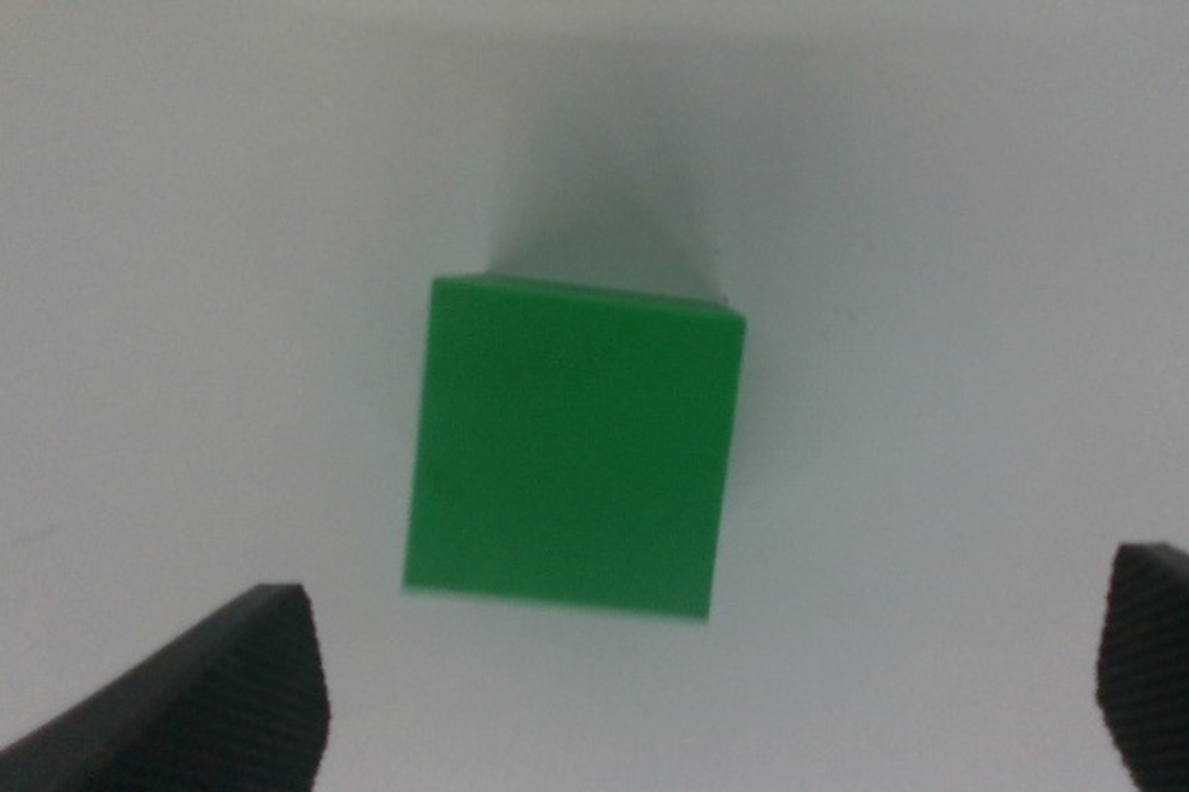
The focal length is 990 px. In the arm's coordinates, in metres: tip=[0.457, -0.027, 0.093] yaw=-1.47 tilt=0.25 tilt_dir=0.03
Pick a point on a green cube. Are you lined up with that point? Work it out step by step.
Green cube: pixel (573, 447)
Where the gripper would land: (693, 543)
Offset right in the image ≈ -0.018 m
Offset up in the image ≈ 0.017 m
Image right, in the arm's axes = (cos(yaw), sin(yaw)) = (cos(-1.47), sin(-1.47)) = (0.101, -0.995)
Image up, in the arm's axes = (-sin(yaw), cos(yaw)) = (0.995, 0.101)
Move = offset right × image right + offset up × image up = -0.018 × (0.101, -0.995) + 0.017 × (0.995, 0.101) = (0.015, 0.020) m
New position = tip + move = (0.457, -0.027) + (0.015, 0.020) = (0.472, -0.007) m
Distance to move = √(0.015² + 0.020²) = 0.025 m
Lined up (within 0.02 m)? 0.025 ≥ 0.02, so no
